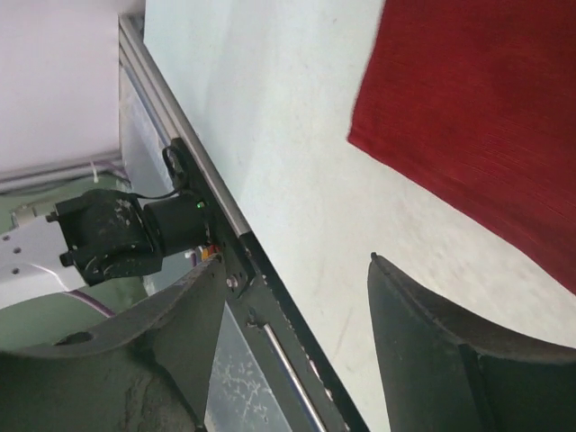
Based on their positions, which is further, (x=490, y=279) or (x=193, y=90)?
(x=193, y=90)

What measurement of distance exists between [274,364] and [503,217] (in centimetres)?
32.3

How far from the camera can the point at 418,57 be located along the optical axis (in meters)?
0.18

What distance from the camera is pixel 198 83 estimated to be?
39.4 cm

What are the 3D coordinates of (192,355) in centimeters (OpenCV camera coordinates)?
(-2.5, 3.6, 10.2)

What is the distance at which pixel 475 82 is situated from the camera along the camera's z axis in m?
0.16

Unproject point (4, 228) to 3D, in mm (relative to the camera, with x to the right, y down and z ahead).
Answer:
(-504, 22, 700)

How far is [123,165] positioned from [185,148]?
33.6 centimetres

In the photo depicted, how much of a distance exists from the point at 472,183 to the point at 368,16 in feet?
0.34

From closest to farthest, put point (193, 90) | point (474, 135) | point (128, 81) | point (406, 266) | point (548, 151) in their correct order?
point (548, 151)
point (474, 135)
point (406, 266)
point (193, 90)
point (128, 81)

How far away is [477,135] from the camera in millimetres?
169

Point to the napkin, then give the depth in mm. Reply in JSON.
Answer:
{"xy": [545, 117], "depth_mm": 146}

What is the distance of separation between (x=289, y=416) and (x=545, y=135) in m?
0.39

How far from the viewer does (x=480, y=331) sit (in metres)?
0.08

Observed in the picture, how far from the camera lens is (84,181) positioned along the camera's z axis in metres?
0.73

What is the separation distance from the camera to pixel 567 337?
0.545 ft

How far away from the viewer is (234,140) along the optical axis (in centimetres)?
36.7

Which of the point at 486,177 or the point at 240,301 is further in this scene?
the point at 240,301
